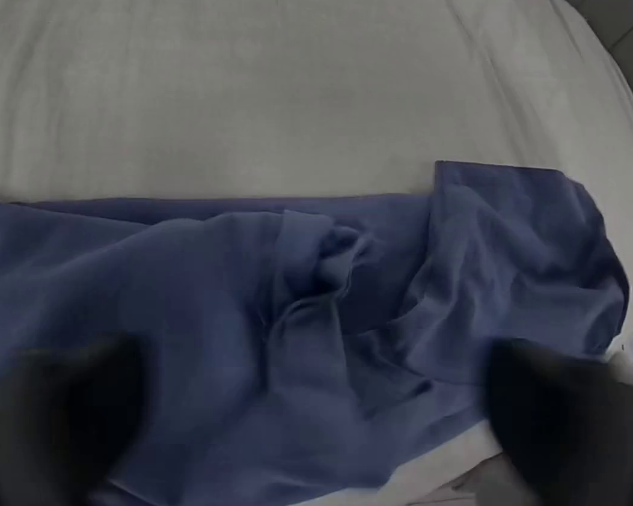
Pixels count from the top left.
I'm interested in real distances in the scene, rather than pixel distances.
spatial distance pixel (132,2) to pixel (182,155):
140mm
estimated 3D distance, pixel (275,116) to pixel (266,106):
9mm
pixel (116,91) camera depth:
166mm
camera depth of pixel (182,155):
176mm
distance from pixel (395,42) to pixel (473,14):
199mm
